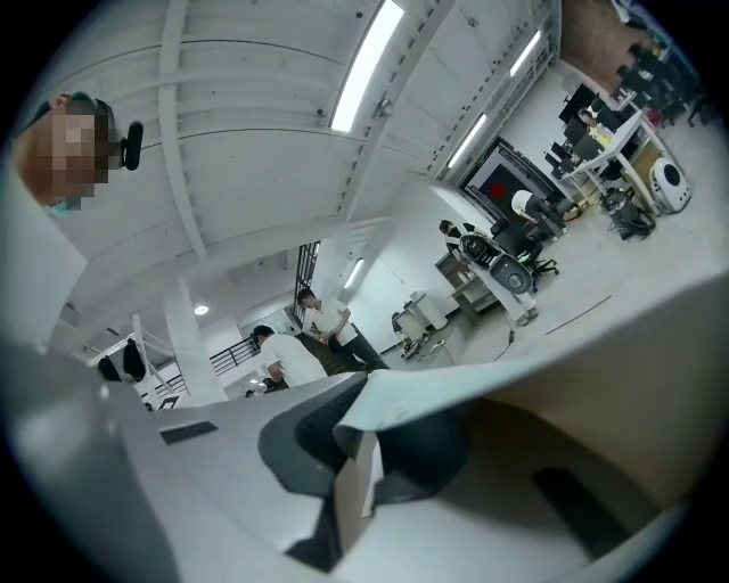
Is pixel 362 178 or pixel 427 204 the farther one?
pixel 427 204

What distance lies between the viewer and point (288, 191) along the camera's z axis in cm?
177.2

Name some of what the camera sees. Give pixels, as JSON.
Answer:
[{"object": "tablecloth", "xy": [534, 358]}]

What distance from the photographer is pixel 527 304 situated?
147.8 centimetres

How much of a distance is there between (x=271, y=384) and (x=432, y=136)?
4593mm

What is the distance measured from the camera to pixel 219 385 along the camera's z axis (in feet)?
3.515

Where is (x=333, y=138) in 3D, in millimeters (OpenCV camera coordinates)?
(-402, -1679, 1530)

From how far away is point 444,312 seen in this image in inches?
131.93

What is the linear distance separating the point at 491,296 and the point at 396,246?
6.845ft

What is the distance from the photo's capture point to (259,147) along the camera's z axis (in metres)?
1.145

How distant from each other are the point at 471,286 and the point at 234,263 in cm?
346.4

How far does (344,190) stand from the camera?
7.637 ft

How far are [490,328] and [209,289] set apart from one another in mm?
8385

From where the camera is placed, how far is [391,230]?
140.70 inches

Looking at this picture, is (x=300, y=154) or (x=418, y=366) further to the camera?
(x=418, y=366)

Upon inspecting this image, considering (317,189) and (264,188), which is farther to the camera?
(317,189)

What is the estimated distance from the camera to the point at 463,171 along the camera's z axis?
3.494 m

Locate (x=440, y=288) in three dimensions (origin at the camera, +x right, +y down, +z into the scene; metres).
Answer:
(1.383, -0.022, 3.237)
